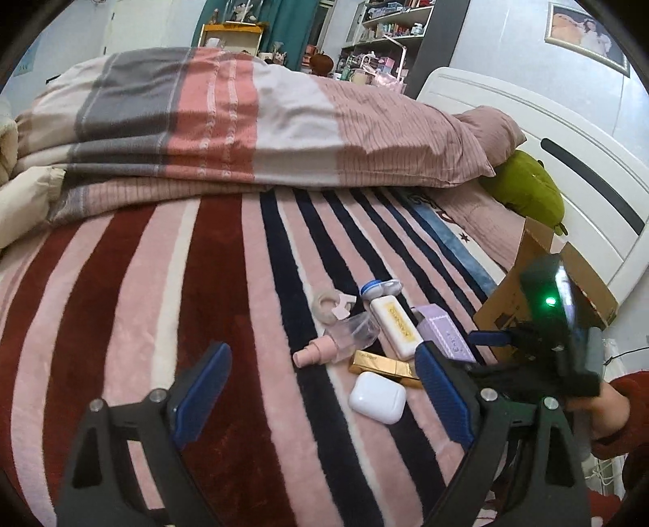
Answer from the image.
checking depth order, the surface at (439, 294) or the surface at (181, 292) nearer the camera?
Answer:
Pretty sure it's the surface at (181, 292).
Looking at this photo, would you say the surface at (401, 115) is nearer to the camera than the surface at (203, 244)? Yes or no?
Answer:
no
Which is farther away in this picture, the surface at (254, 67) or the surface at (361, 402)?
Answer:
I think the surface at (254, 67).
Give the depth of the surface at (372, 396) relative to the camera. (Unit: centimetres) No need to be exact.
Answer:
It's about 20 cm away.
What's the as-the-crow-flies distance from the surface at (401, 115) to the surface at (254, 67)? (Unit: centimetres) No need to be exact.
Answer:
They're about 37 cm apart.
